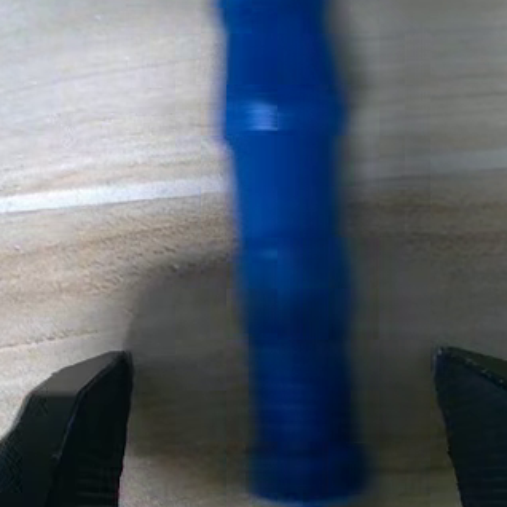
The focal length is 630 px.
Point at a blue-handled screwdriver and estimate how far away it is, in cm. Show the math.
Location: (284, 297)
Edges: (244, 317), (349, 311)
Span in the image = √((349 - 244)² + (317 - 311)²) = 105 px
True span ≈ 1.6 cm
Distance = focal length × true span / span in the image = 630 × 1.6 / 105 = 9.6 cm
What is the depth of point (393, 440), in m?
0.101
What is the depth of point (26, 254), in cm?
11.0
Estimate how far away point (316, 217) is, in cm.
9.6
